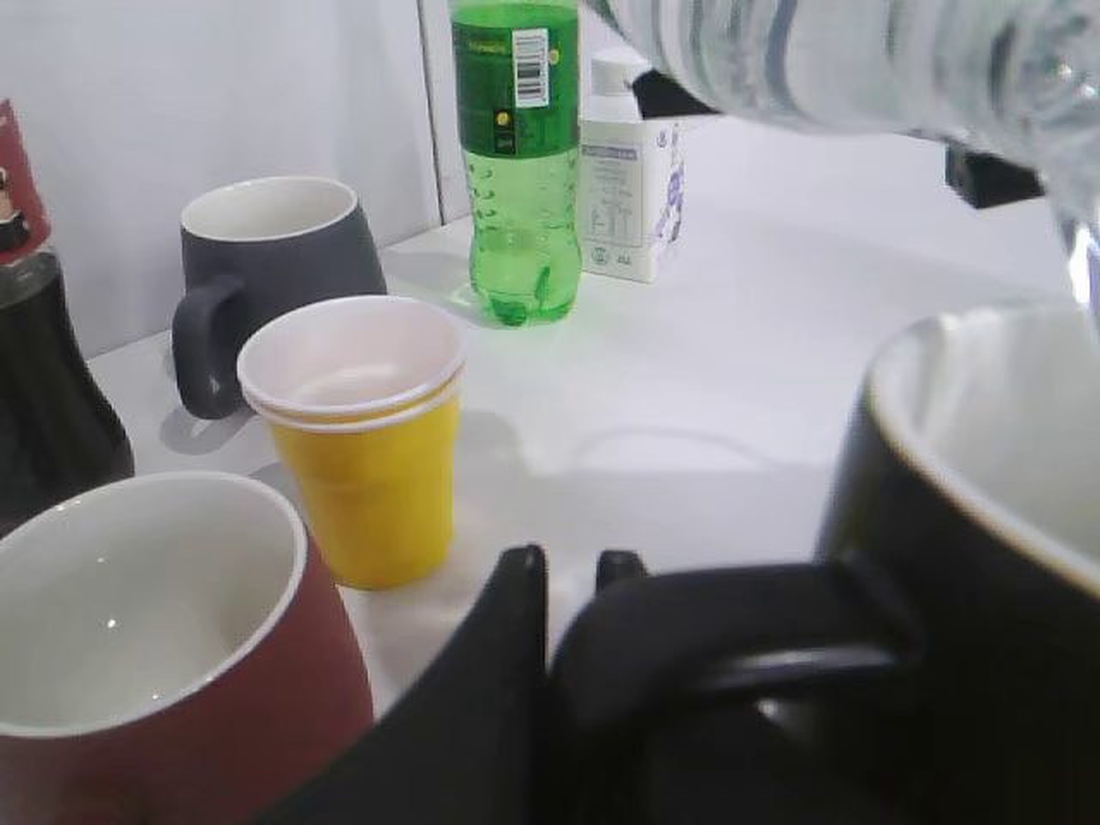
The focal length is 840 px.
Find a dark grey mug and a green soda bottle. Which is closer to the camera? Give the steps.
Dark grey mug: at (265, 275), depth ≈ 34.9 cm
Green soda bottle: at (514, 153), depth ≈ 40.3 cm
Compare the depths: 34.9 < 40.3
Closer to the camera: dark grey mug
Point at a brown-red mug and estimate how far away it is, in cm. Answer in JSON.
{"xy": [153, 653], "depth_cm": 22.5}
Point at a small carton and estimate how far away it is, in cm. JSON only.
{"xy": [629, 164], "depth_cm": 46.4}
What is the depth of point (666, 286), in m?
0.50
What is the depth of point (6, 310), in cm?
27.3
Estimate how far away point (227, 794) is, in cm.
17.3
